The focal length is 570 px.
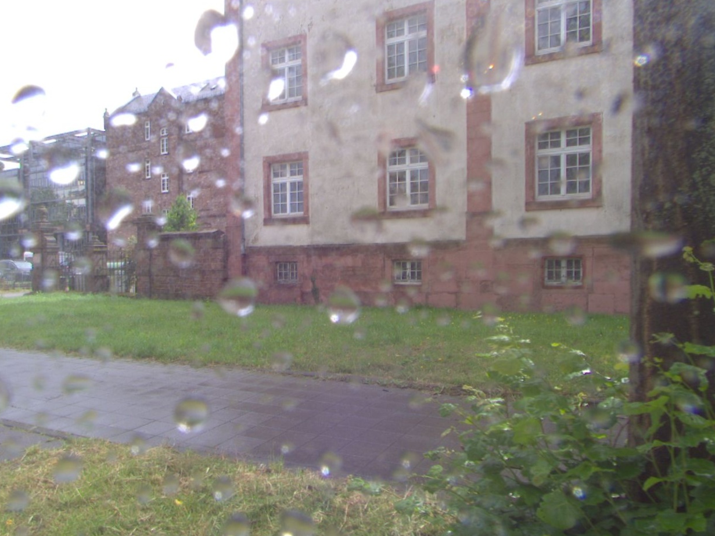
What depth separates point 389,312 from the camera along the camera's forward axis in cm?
1300

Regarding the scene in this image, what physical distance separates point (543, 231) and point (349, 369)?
28.7ft

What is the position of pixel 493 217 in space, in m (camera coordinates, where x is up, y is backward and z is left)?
(1.18, -14.47, -3.27)

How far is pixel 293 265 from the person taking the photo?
56.0ft

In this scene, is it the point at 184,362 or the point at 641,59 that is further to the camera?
the point at 184,362

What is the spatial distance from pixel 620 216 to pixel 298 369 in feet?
30.9

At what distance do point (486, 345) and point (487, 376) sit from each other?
1.87 meters

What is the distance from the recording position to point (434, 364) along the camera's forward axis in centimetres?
682

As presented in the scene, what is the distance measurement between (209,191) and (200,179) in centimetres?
200

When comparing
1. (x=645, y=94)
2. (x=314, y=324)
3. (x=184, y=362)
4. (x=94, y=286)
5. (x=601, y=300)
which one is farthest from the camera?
(x=94, y=286)

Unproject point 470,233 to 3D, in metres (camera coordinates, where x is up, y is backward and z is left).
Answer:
(0.83, -14.72, -2.76)

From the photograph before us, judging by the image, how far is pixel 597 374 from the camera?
6.22 m

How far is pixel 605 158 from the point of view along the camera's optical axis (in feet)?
44.6

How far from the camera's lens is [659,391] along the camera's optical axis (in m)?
5.62

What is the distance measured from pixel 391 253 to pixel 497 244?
271cm

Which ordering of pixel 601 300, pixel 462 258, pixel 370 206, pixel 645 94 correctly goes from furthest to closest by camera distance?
pixel 370 206 → pixel 462 258 → pixel 601 300 → pixel 645 94

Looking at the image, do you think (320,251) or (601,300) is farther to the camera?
(320,251)

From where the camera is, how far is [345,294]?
16103 millimetres

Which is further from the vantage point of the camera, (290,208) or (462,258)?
(290,208)

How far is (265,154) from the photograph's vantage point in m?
17.3

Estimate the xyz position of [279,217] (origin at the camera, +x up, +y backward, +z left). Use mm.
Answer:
(1488, -17256, 2390)

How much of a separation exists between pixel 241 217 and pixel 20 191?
68.0m

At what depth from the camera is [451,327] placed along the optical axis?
9581mm
